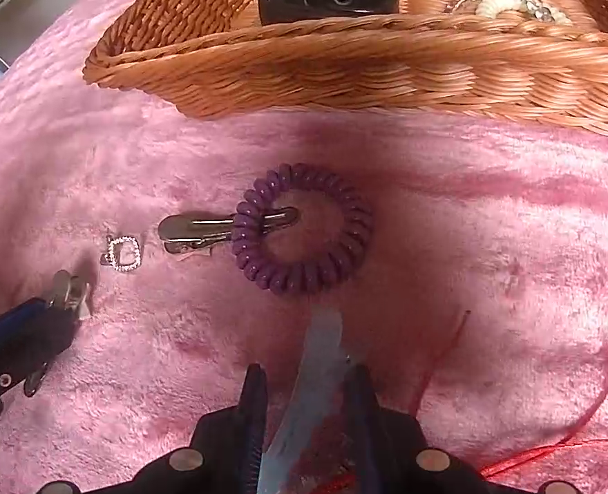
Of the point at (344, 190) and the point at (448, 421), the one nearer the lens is the point at (448, 421).
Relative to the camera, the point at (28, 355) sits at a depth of 13.3 centimetres.
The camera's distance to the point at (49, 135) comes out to 26.6 centimetres.
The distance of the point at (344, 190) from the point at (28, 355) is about 13.6 centimetres.
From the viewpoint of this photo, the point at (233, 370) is 13.4 centimetres away.
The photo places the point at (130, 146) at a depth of 22.1 centimetres.
